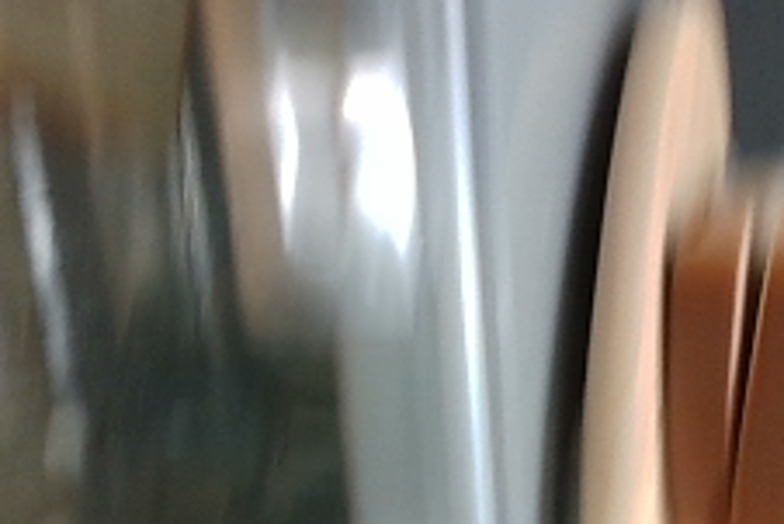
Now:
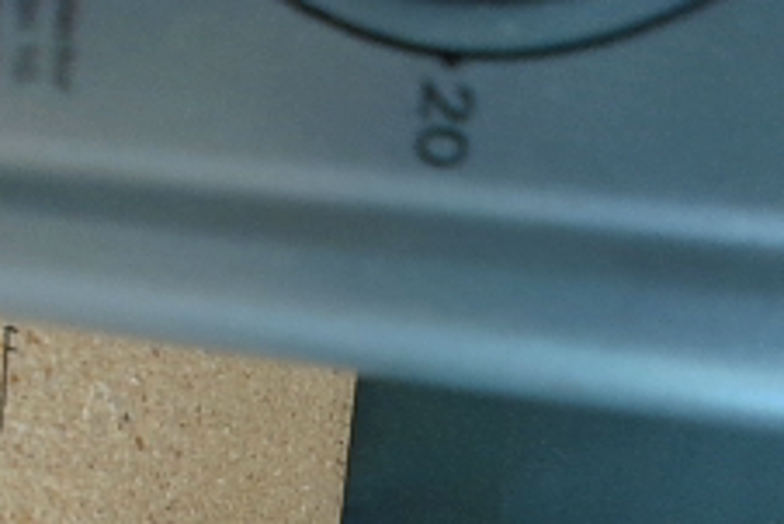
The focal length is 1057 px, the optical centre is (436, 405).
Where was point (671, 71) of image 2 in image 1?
out of view
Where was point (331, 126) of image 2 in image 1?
out of view
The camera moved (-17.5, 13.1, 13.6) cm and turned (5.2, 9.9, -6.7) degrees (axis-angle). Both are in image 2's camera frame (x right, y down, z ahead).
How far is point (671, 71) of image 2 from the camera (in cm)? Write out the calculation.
Match in image 1: out of view, so can't triangulate
Depth by eye ≈ 5.3 cm
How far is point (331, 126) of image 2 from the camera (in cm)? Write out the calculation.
Match in image 1: out of view, so can't triangulate
Depth by eye ≈ 5.6 cm
